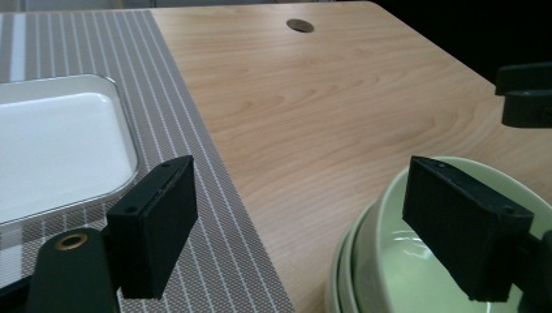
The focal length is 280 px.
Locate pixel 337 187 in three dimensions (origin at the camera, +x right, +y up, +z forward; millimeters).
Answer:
(59, -29, 273)

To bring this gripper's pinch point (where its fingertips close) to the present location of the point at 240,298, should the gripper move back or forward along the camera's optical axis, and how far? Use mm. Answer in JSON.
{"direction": "forward", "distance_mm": 79}

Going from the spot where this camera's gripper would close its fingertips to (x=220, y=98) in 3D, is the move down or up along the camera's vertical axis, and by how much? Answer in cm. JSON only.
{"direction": "up", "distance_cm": 7.4}

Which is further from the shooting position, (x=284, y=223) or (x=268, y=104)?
(x=268, y=104)

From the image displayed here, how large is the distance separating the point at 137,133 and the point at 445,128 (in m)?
0.370

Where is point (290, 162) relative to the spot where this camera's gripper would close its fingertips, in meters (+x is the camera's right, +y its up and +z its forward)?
(0.005, 0.002, 0.168)

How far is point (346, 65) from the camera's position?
1.387 feet

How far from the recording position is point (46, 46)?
12.77 inches

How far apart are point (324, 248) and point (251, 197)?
0.243 ft

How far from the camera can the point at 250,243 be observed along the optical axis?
8.63 inches

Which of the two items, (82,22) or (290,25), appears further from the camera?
(290,25)

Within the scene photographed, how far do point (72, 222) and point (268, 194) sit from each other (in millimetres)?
150

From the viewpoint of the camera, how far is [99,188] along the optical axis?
22.4 centimetres

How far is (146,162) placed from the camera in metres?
0.249

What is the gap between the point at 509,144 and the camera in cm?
37.6

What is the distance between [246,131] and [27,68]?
0.787 ft

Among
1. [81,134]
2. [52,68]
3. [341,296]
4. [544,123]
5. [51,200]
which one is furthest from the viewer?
[52,68]

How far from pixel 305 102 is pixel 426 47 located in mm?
327

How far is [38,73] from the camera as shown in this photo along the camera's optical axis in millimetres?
294

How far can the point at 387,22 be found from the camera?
561mm

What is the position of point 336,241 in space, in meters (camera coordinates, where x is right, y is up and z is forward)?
(0.050, -0.071, 0.236)

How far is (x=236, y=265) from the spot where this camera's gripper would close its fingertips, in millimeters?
124

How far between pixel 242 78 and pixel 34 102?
21.3cm

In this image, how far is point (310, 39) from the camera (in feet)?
1.495

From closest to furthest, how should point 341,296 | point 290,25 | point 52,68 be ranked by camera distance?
point 341,296 < point 52,68 < point 290,25

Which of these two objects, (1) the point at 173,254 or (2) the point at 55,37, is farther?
(2) the point at 55,37

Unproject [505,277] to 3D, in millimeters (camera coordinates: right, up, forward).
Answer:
(51, -27, 63)
